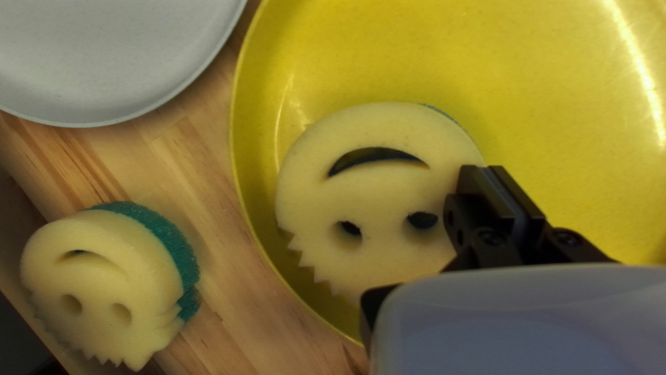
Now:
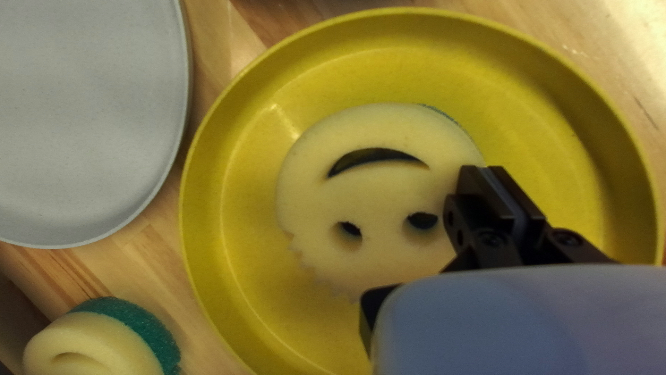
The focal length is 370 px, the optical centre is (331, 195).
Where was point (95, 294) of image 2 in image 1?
[109, 197]
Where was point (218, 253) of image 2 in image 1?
[263, 152]
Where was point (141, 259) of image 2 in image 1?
[170, 158]
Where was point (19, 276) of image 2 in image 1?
[22, 172]
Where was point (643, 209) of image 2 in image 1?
out of view
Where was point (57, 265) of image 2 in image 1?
[69, 161]
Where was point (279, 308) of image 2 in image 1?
hidden
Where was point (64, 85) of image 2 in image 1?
out of view
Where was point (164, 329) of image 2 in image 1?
[185, 242]
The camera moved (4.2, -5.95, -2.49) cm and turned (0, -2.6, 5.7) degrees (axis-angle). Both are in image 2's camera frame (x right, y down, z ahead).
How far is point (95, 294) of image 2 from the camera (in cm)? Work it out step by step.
Same point in image 1: (109, 197)
Lens distortion: small
Corrected for the turn = (109, 197) rotated by (0, 2.6, -5.7) degrees = (132, 218)
Parallax in y = 218 - 294 = -76 px
Pixels from centre = 218 - 195 = 23 px
Depth = (focal length × move down - pixels from centre × move ahead) / parallax = (370 × (-5.95) - 23 × (-2.49)) / (-76) = (-2201.5 - (-57.27)) / (-76) = -2144.23 / (-76) = 28.2 cm
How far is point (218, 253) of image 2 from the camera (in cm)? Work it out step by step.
Same point in image 1: (263, 152)
Lens distortion: small
Corrected for the turn = (263, 152) rotated by (0, 2.6, -5.7) degrees = (276, 158)
Parallax in y = 158 - 253 = -95 px
Pixels from centre = 158 - 195 = -37 px
Depth = (focal length × move down - pixels from centre × move ahead) / parallax = (370 × (-5.95) - (-37) × (-2.49)) / (-95) = (-2201.5 - 92.13) / (-95) = -2293.63 / (-95) = 24.1 cm
